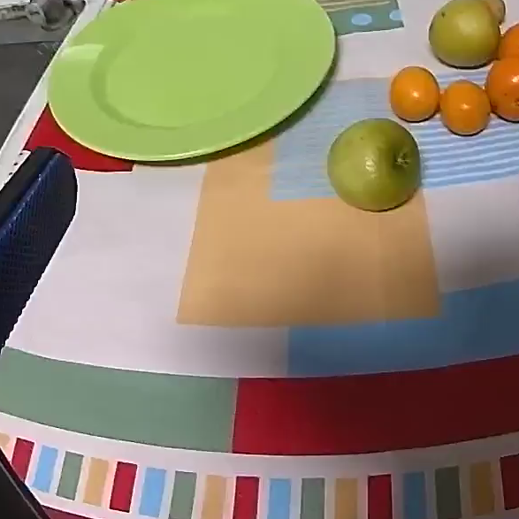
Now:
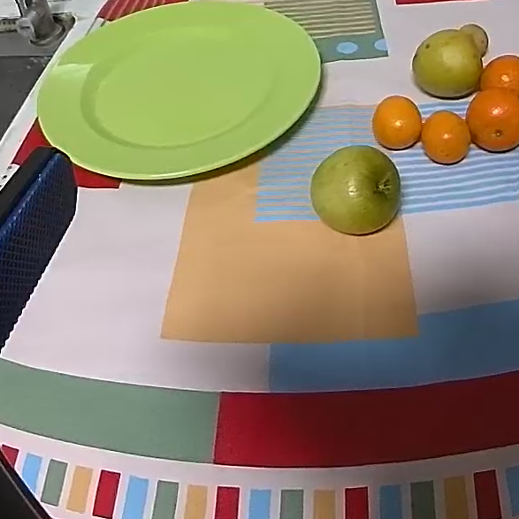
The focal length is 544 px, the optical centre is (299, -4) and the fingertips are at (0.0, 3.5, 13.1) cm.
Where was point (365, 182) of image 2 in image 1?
[382, 156]
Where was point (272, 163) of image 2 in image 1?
[288, 139]
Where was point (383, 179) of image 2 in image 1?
[401, 153]
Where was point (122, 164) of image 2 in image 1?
[134, 146]
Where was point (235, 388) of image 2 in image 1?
[254, 374]
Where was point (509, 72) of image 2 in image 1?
out of view
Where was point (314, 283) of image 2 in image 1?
[332, 262]
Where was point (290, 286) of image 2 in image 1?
[308, 266]
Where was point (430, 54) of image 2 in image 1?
[446, 23]
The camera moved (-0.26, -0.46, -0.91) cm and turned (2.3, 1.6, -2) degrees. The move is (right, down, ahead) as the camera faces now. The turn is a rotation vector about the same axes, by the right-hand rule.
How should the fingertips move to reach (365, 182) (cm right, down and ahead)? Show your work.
Same point in image 1: (382, 156)
Lens distortion: small
With the camera's turn undone = (382, 156) rotated by (-2.3, -1.6, 2) degrees = (361, 182)
Shift in x = 361 - 365 = -4 px, too small to triangulate
Estimated depth ≈ 27.1 cm
Right of the camera ≈ 3.4 cm
Down from the camera ≈ 9.7 cm
Offset = (right, down, depth) - fingertips = (3.4, 9.7, 27.1) - (0.0, 3.5, 13.1) = (3.4, 6.2, 14.0) cm
Would the fingertips close on that exact spot? no
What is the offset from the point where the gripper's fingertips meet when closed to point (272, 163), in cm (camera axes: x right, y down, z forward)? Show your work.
Same point in image 1: (288, 139)
Lens distortion: small
With the camera's turn undone = (288, 139) rotated by (-2.3, -1.6, 2) degrees = (267, 162)
Shift in x = 267 - 272 = -5 px, too small to triangulate
Estimated depth ≈ 34.1 cm
Right of the camera ≈ -1.7 cm
Down from the camera ≈ 10.8 cm
Offset = (right, down, depth) - fingertips = (-1.7, 10.8, 34.1) - (0.0, 3.5, 13.1) = (-1.7, 7.3, 21.0) cm
Would the fingertips close on that exact spot? no
